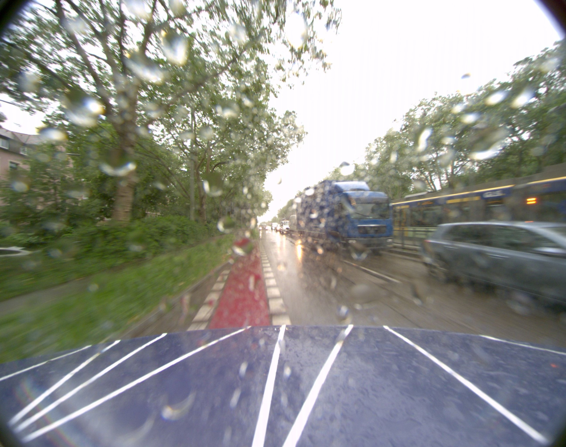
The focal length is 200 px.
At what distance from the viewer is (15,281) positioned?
4.66 m

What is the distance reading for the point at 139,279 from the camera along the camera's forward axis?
4.42m

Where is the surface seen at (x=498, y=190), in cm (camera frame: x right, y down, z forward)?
(910, -147, 843)

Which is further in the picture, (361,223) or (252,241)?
(252,241)

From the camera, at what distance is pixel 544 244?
3245mm

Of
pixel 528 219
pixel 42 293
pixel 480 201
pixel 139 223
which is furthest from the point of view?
pixel 139 223

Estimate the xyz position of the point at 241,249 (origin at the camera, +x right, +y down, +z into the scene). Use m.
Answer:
(-2.79, 1.53, 13.00)

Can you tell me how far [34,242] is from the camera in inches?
810

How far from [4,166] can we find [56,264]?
33.7 metres

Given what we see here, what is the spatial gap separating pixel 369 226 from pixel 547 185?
5937 mm

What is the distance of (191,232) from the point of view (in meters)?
15.3

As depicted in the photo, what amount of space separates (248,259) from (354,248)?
15.8 ft

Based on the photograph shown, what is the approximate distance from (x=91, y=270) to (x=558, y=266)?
1063 centimetres

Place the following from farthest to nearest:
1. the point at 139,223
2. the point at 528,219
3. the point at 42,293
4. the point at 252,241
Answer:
1. the point at 252,241
2. the point at 139,223
3. the point at 528,219
4. the point at 42,293

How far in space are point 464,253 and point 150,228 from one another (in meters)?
11.6

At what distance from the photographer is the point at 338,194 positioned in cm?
1003

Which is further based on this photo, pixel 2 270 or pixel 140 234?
pixel 140 234

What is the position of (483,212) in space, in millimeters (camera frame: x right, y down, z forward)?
(8953, -578, 8945)

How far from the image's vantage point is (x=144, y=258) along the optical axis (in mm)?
8609

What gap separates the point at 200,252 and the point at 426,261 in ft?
26.6

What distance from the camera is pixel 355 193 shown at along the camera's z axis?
10.9m

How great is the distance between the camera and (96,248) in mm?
6957

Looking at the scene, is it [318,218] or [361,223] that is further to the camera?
[318,218]
